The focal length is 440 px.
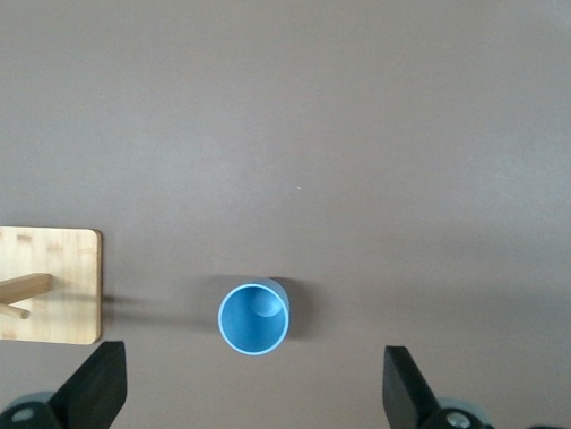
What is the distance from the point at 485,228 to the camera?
0.563 meters

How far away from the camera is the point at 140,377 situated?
608 millimetres

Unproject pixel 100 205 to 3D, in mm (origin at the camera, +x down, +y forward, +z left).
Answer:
(-13, 605, 257)

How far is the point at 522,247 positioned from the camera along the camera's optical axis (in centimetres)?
56.0

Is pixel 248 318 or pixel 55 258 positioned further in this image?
pixel 55 258

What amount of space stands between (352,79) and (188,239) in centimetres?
30.5

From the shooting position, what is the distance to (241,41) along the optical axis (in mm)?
581

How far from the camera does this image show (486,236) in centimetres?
56.3

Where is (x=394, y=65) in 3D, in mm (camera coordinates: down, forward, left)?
(-195, 566, -141)

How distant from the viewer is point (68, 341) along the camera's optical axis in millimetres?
607

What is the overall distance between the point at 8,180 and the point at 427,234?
0.585 metres

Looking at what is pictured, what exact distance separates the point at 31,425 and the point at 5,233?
0.610 metres

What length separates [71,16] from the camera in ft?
1.966

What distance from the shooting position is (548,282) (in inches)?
22.01

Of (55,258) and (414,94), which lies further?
(55,258)

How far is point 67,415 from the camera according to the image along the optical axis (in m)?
0.114

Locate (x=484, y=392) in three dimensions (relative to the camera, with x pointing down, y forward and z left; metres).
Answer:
(0.229, 0.570, -0.258)

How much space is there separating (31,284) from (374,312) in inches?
17.57

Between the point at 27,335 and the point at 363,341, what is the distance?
0.465 m

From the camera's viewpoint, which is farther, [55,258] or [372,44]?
[55,258]

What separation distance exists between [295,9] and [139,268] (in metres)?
0.408
